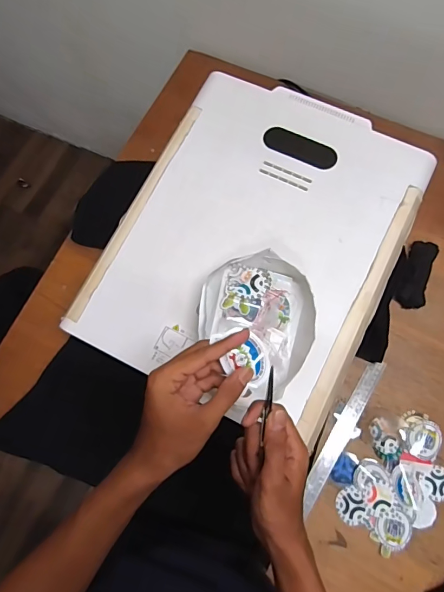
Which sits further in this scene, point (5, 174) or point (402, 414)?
point (5, 174)

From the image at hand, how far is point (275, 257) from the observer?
0.553 metres

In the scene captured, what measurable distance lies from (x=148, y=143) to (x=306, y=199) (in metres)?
0.421

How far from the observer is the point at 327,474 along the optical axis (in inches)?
26.42

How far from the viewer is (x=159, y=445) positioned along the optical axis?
0.351 m

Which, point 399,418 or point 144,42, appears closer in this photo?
point 399,418

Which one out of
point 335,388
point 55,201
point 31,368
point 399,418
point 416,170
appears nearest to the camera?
point 335,388

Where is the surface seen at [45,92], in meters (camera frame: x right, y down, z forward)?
(-0.780, -0.898, 1.779)

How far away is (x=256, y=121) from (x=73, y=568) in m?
0.640

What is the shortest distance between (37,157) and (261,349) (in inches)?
70.57

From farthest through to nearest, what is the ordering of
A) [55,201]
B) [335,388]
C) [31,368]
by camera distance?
[55,201]
[31,368]
[335,388]

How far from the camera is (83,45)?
1.694m

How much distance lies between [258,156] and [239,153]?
32 mm

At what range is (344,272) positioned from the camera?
1.932 feet

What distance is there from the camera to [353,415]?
0.695 metres

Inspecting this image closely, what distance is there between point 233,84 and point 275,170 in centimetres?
17.8

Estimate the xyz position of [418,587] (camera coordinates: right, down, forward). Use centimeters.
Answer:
(30.8, 45.9, 62.5)

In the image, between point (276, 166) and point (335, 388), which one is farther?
point (276, 166)

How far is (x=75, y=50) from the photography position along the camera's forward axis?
1.706 m

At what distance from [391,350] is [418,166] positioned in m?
0.309

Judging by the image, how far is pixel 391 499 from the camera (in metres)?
0.653

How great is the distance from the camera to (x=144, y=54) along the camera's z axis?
1.770 m

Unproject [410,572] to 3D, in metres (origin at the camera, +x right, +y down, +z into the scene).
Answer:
(0.301, 0.440, 0.635)
